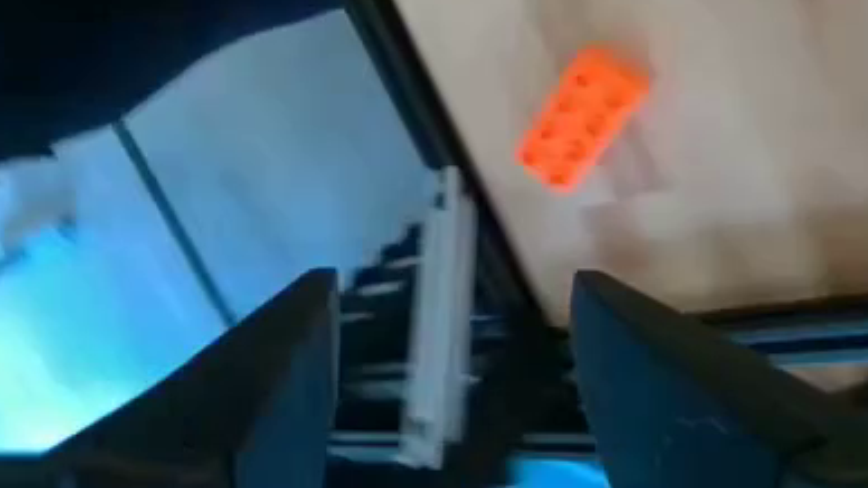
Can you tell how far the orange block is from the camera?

325 mm.

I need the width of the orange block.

37 mm.

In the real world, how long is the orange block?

72 mm.

